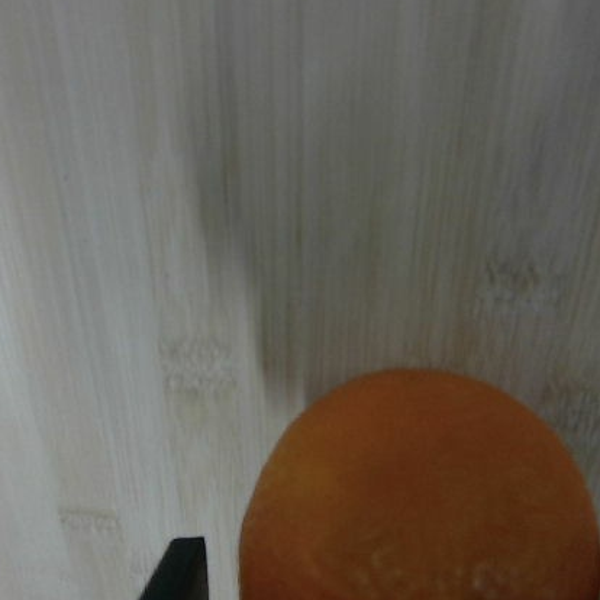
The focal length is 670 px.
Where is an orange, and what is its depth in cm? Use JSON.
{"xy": [421, 525], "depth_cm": 11.2}
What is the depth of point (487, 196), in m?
0.137
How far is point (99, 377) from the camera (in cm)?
17.0
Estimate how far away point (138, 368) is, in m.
0.167
